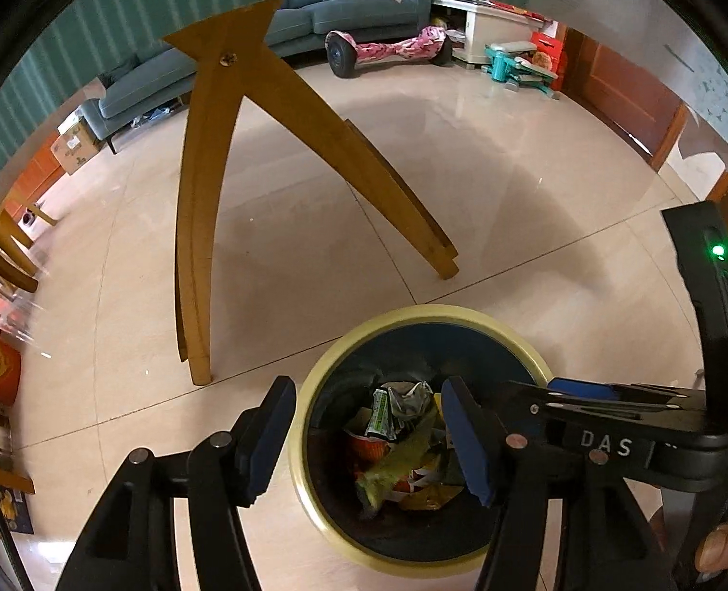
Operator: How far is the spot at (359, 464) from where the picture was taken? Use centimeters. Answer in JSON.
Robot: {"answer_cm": 31.9}
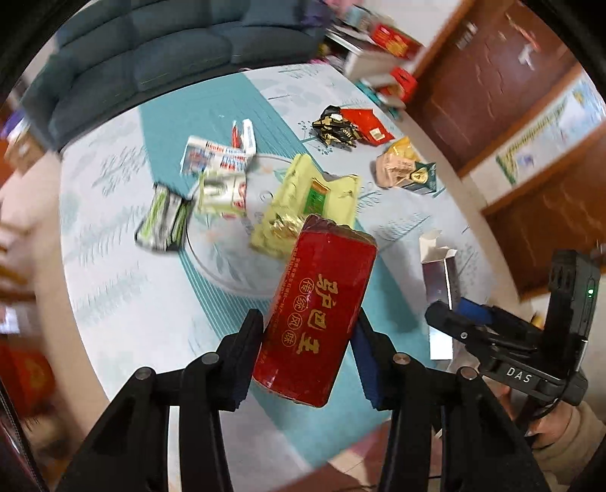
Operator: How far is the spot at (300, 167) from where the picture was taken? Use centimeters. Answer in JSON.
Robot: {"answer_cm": 28.1}
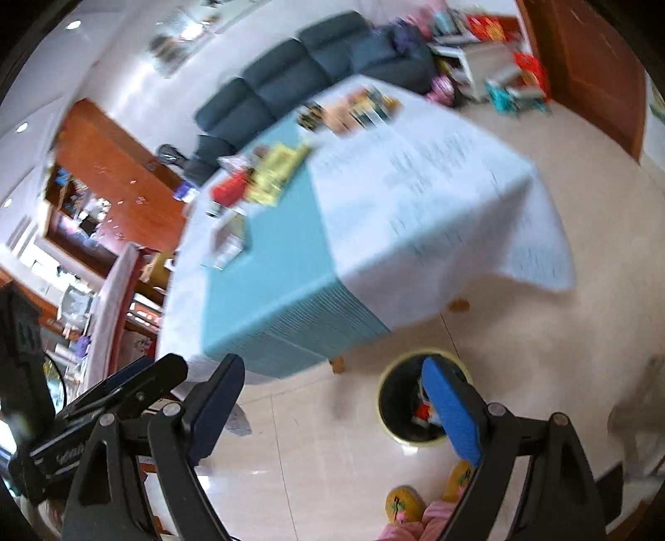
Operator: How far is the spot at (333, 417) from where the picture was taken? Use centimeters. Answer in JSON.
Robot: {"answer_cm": 83.6}
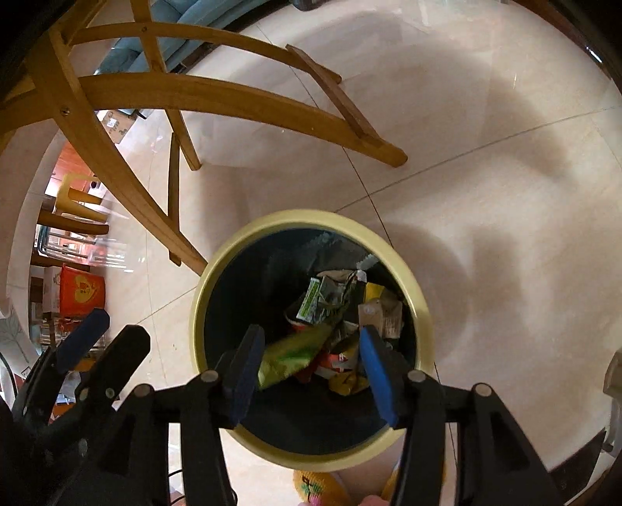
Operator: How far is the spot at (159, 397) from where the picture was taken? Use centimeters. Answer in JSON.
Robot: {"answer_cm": 6.8}
